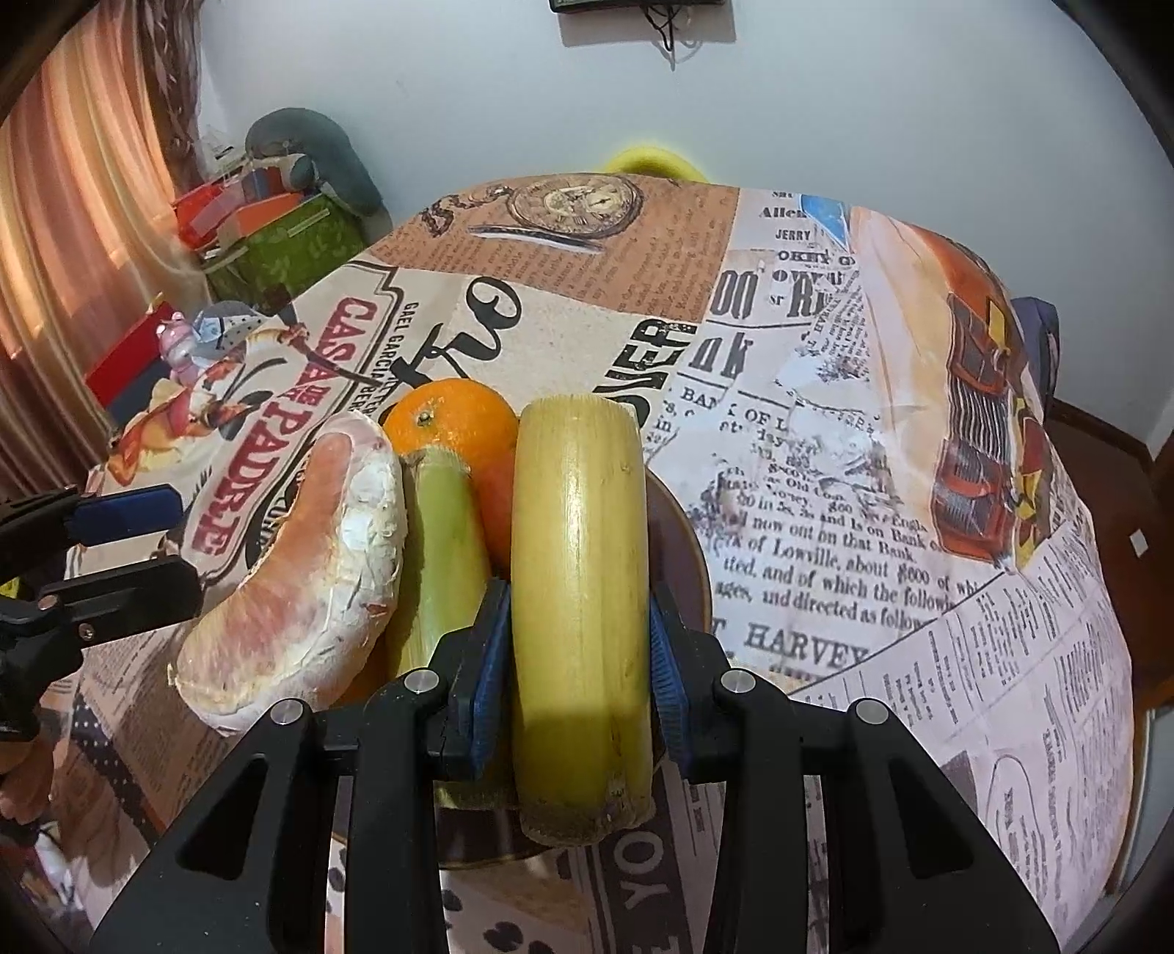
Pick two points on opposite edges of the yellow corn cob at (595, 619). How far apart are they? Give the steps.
Actual size ≈ 3.0 cm
Edge pixels: (512, 621), (647, 618)
Apparent size = √((647 − 512)² + (621 − 618)²) = 135 px
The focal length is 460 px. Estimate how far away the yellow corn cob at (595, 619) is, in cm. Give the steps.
Depth = focal length × actual size ÷ apparent size = 460 × 3.0 ÷ 135 = 10.2 cm
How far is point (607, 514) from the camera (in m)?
0.102
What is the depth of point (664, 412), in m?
0.235
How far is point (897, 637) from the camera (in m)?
0.132
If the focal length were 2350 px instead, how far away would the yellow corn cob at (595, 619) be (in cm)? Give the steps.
Depth = focal length × actual size ÷ apparent size = 2350 × 3.0 ÷ 135 = 52.2 cm
